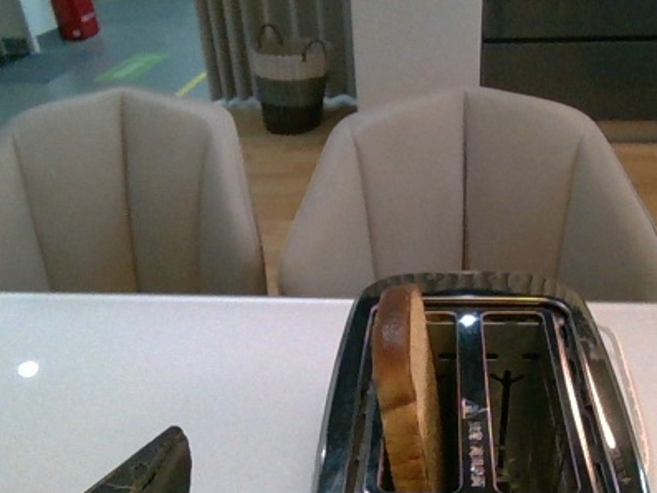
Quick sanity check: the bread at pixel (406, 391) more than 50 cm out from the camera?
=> no
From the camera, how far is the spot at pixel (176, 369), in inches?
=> 27 in
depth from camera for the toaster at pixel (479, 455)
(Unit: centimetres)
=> 29 cm
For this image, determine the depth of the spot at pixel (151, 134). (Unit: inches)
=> 40 in
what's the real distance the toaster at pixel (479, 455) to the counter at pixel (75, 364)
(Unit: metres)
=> 0.54 m
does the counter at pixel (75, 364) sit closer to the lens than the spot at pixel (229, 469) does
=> no
